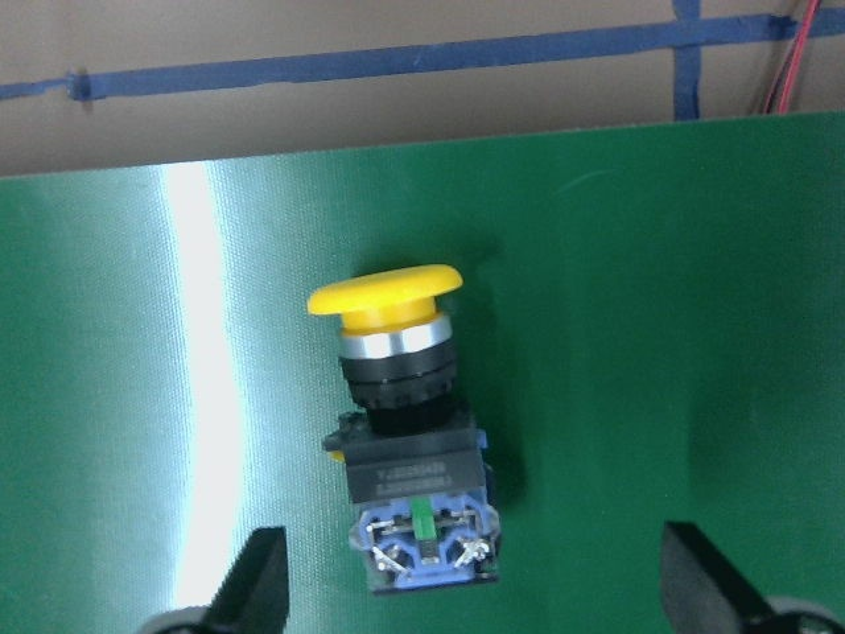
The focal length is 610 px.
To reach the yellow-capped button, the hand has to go left.
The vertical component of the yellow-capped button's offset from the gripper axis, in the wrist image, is six centimetres up.
